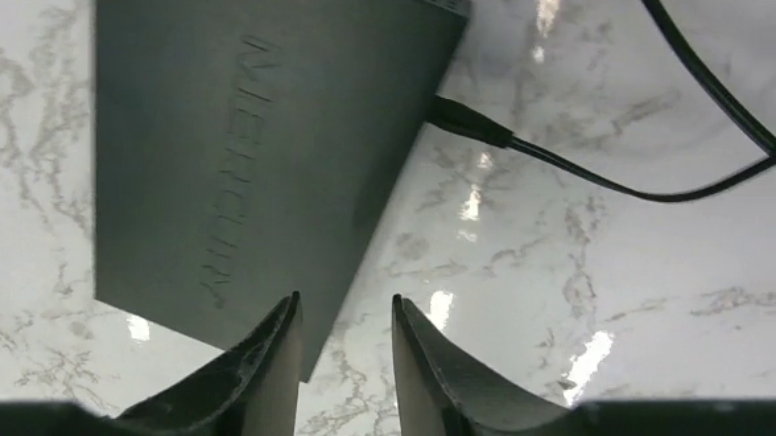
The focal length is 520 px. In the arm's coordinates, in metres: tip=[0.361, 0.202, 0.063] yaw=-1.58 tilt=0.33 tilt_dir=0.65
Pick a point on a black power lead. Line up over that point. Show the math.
Black power lead: at (452, 116)
Where the gripper would land: (363, 249)
Error right in the picture ≈ 0.025 m
Error up in the picture ≈ 0.045 m
Picture right, in the arm's axes = (cos(yaw), sin(yaw)) = (cos(-1.58), sin(-1.58)) = (-0.009, -1.000)
Picture up, in the arm's axes = (-sin(yaw), cos(yaw)) = (1.000, -0.009)
Move = error right × picture right + error up × picture up = 0.025 × (-0.009, -1.000) + 0.045 × (1.000, -0.009) = (0.045, -0.025) m
Goal = tip + move = (0.361, 0.202) + (0.045, -0.025) = (0.406, 0.177) m
Length of the move = √(0.045² + (-0.025)²) = 0.051 m
Already lined up (within 0.02 m)? 0.051 ≥ 0.02, so no
